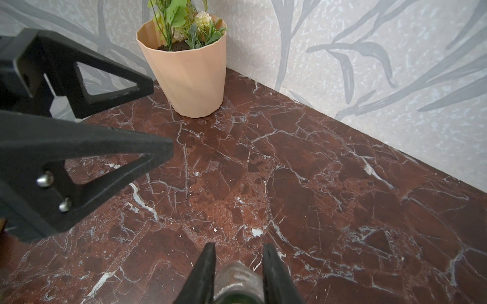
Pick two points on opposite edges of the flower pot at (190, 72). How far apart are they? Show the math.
Physical size ~ 17.1 cm
Opposite edges: (149, 65), (225, 77)
Apparent size = sqrt((225 - 149)**2 + (77 - 65)**2) = 77 px
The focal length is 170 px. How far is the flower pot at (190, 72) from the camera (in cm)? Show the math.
Distance from the camera = focal length * physical size / apparent size = 170 * 17.1 / 77 = 37.8 cm
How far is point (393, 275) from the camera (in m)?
0.286
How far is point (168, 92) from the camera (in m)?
0.421
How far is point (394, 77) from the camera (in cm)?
37.3
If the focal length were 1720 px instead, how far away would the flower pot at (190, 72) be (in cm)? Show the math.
Distance from the camera = focal length * physical size / apparent size = 1720 * 17.1 / 77 = 382.0 cm
